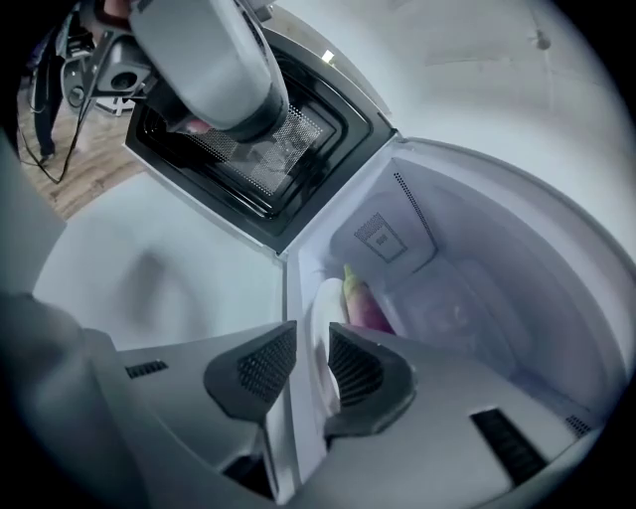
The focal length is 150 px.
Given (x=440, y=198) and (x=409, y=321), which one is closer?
(x=440, y=198)

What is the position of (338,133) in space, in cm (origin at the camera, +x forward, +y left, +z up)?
(14.7, -2.6, 13.4)

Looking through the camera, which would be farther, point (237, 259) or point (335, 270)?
point (335, 270)

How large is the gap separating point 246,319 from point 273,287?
0.211 ft

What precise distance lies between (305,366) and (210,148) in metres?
0.276

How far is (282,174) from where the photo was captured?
0.181m

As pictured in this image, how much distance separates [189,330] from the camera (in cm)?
10.1

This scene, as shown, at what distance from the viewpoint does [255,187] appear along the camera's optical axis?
0.189m

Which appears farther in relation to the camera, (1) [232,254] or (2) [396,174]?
(1) [232,254]

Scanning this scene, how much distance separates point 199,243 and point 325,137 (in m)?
0.203

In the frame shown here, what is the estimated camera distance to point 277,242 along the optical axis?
0.739 feet

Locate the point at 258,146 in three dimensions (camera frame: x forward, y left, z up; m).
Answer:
(0.160, 0.071, 0.130)

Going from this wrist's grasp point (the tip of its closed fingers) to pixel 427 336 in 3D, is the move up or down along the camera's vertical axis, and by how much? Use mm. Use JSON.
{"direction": "down", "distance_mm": 124}

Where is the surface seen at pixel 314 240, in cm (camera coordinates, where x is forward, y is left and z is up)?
(21.8, 0.1, 1.5)

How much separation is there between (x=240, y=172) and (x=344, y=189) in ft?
0.456

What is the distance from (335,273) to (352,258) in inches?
2.07

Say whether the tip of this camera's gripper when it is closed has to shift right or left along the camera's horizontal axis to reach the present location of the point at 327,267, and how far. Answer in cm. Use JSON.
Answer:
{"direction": "right", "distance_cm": 2.6}

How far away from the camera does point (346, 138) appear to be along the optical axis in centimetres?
14.7

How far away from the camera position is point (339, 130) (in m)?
0.145

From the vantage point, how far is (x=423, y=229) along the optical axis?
232 mm

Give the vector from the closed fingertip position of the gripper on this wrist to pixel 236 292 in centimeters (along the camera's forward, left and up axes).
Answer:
(5.5, 8.6, 0.3)

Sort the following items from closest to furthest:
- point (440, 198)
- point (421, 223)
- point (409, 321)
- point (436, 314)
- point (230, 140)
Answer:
point (440, 198) → point (230, 140) → point (421, 223) → point (436, 314) → point (409, 321)

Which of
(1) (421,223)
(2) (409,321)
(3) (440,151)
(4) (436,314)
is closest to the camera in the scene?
(3) (440,151)

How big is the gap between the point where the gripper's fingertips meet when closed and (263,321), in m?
0.082

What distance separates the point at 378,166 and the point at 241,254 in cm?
21.5

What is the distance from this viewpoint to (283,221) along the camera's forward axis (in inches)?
8.14

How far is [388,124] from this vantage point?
0.132 meters
